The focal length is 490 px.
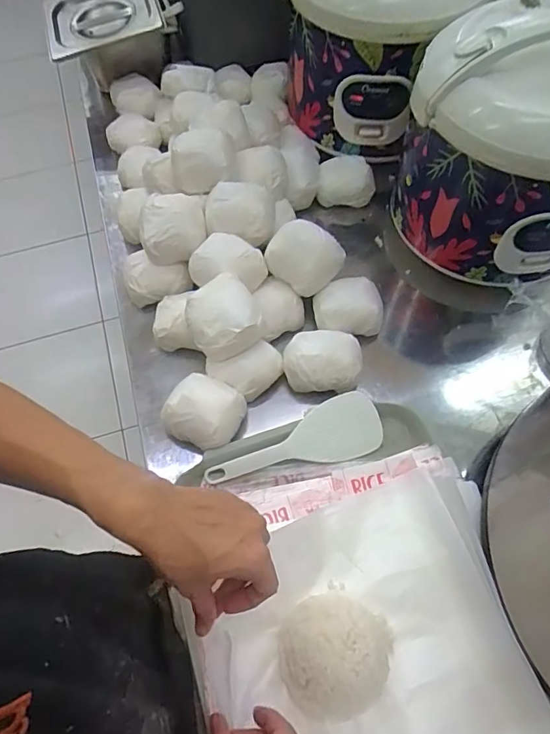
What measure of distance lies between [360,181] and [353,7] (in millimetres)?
196

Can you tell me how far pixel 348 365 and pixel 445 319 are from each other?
0.217 m

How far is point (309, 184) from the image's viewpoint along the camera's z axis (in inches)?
25.95

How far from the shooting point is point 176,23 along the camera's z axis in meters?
0.732

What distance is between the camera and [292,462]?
0.525 meters

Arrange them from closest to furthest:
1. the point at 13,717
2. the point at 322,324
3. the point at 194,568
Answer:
the point at 13,717 < the point at 194,568 < the point at 322,324

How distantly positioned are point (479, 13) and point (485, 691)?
0.645 metres

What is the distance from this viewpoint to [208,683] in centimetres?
42.1

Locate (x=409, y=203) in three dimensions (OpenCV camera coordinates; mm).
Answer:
(160, -194, 587)

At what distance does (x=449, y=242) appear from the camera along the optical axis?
1.861ft

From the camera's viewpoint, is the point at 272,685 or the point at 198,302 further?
the point at 198,302

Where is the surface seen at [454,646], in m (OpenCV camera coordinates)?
(0.159, 0.248, 0.437)

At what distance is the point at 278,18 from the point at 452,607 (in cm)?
82.8

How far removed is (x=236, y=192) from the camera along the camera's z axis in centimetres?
59.0

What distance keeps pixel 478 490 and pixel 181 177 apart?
0.498 metres

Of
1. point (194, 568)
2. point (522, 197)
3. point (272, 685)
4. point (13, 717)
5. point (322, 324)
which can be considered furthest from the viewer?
point (322, 324)

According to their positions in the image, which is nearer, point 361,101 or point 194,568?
point 194,568

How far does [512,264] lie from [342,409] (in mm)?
256

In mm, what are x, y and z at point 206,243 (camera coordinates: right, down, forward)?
(-80, -145, 577)

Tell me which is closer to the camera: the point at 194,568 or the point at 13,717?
the point at 13,717

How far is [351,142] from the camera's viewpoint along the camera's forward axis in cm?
68.3

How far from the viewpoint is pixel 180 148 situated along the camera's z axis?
1.997 ft

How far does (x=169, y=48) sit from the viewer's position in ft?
2.495
